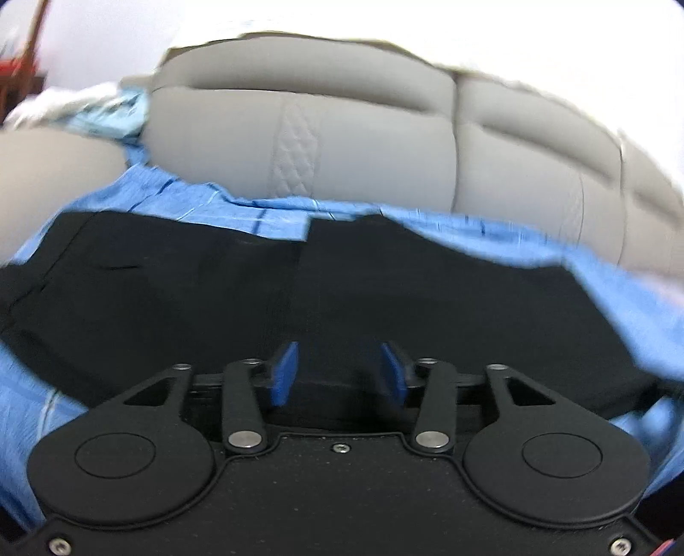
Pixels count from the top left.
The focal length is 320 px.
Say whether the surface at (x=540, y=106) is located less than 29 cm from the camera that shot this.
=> no
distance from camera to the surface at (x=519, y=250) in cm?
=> approx. 47.7 cm
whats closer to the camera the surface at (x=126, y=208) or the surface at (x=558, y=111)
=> the surface at (x=126, y=208)
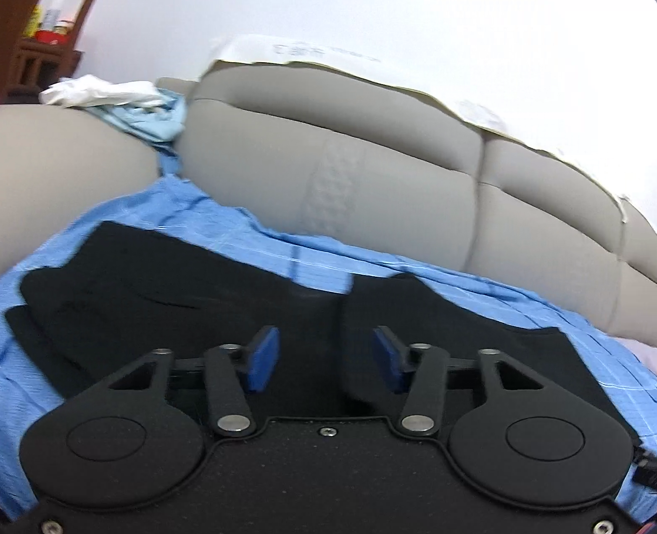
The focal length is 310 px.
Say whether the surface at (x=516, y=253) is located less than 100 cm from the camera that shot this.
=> yes
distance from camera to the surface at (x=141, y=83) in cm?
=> approx. 53.1 cm
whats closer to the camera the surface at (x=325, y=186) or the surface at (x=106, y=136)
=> the surface at (x=106, y=136)
